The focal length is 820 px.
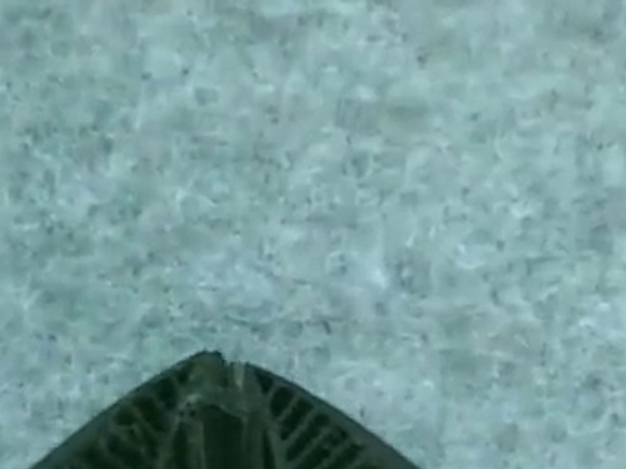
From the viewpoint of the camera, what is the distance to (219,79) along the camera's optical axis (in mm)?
127

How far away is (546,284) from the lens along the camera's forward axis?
12.9cm

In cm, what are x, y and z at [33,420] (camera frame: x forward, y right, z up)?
(12.7, -4.3, -2.9)

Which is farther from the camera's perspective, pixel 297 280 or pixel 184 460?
pixel 297 280

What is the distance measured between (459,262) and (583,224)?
0.066ft

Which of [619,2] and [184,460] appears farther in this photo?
[619,2]

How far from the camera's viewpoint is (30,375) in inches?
4.99

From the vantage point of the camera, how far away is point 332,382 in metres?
0.128

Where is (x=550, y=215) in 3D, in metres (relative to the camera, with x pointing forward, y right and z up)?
(0.129, 0.037, 0.003)

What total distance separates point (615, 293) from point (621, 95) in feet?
0.101

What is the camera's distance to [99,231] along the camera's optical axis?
126 millimetres

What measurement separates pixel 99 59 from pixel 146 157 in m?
0.017

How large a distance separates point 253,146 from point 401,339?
1.49 inches

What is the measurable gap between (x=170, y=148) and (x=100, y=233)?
17 mm

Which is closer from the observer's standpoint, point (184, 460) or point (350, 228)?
point (184, 460)

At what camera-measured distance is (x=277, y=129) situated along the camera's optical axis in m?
0.127

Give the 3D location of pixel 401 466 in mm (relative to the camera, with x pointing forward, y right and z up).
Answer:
(97, 10, -27)

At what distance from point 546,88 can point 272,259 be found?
5.1cm

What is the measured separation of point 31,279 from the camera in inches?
4.98

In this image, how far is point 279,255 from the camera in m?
0.127

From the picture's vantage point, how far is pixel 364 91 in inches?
5.01
